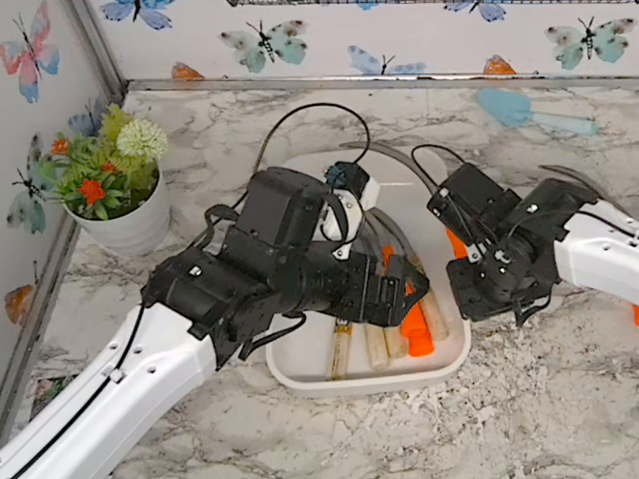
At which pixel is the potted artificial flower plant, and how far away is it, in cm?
(111, 186), 91.6 cm
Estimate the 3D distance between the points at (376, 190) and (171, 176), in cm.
52.0
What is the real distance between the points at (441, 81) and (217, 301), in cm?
80.8
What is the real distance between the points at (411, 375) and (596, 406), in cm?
23.6
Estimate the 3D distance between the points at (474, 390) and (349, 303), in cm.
30.6
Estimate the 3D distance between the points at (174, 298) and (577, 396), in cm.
55.5
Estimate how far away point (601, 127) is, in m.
1.175
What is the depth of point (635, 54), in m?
1.239
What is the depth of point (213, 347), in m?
0.520
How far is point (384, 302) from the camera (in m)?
0.673
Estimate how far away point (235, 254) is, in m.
0.588
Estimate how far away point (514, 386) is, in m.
0.902
